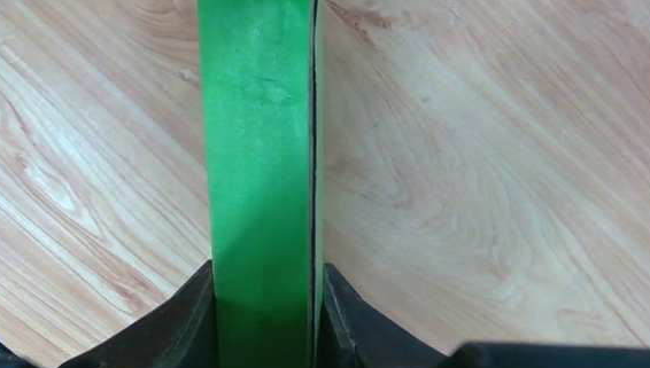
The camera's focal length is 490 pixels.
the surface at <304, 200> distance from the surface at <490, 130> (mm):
112
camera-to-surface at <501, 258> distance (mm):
202
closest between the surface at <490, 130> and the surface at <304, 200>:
surface at <304, 200>
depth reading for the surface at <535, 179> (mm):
197
